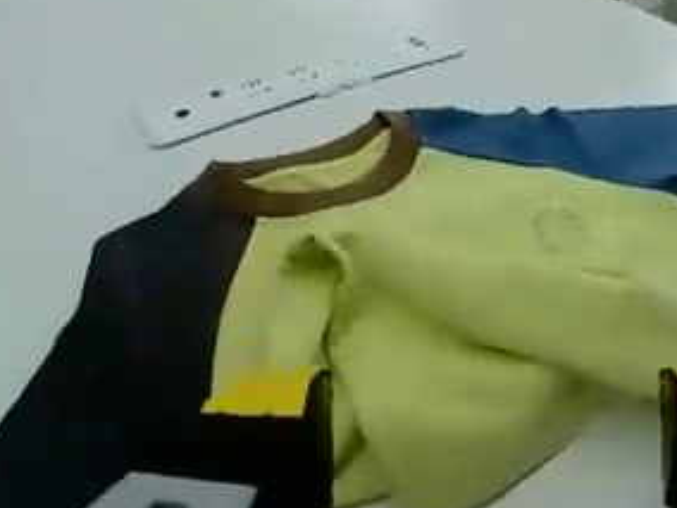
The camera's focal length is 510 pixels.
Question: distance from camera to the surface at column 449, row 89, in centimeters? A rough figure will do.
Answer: 38 cm

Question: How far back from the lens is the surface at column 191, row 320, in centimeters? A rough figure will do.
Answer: 21 cm

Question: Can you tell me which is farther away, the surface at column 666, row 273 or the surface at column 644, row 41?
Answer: The surface at column 644, row 41

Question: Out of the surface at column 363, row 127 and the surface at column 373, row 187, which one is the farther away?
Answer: The surface at column 363, row 127

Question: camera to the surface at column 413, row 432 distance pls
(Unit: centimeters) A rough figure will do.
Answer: 16 cm

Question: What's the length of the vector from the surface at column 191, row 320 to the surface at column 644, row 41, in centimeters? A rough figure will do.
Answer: 61 cm

